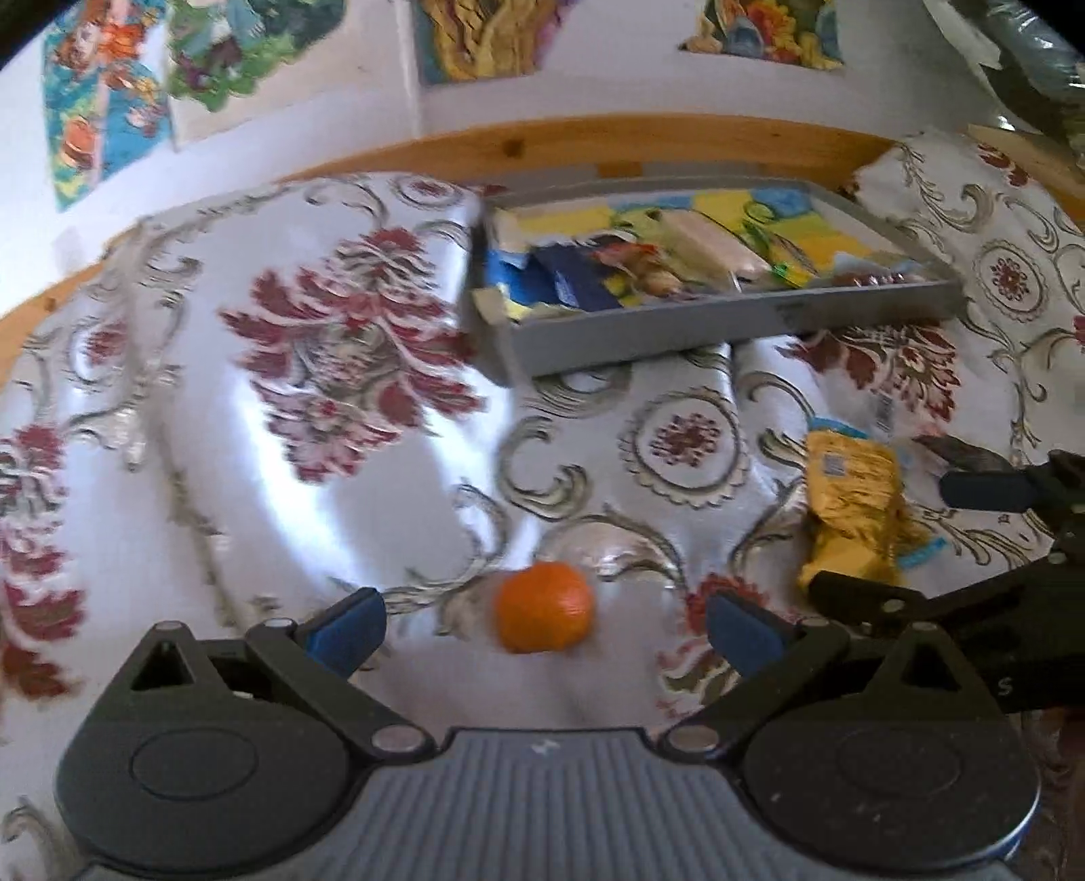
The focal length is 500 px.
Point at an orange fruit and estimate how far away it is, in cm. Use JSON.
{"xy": [544, 607], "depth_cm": 18.6}
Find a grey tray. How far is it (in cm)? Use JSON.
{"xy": [540, 347], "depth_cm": 27.4}
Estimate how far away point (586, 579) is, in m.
0.21
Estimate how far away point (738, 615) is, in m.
0.11
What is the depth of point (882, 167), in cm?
36.2
